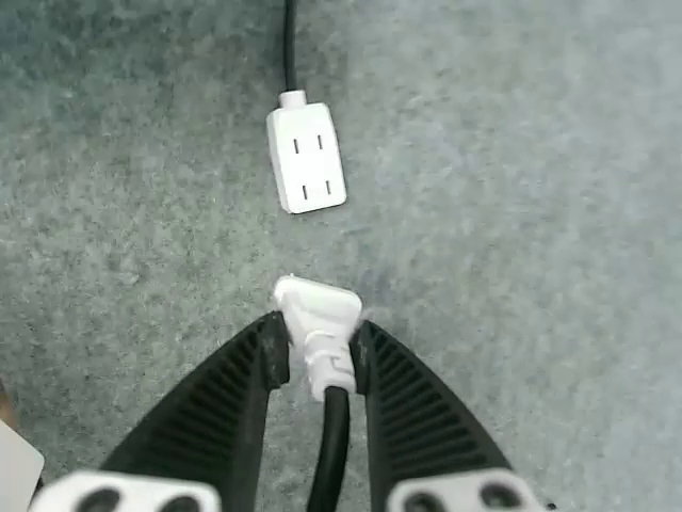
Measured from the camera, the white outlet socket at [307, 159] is 25.2 cm away.
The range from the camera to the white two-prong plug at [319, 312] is 13.4 cm.
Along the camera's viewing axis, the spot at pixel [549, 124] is 30.6 cm out.
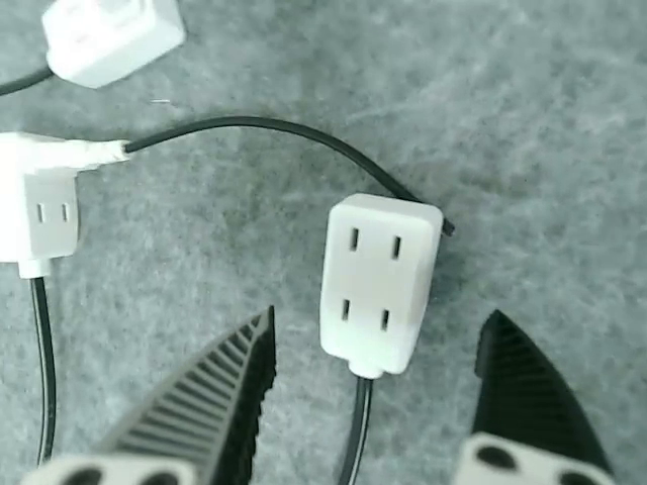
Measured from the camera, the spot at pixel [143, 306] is 17.7 cm away.
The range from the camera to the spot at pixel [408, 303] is 13.1 cm.
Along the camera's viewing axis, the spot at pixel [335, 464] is 16.0 cm out.
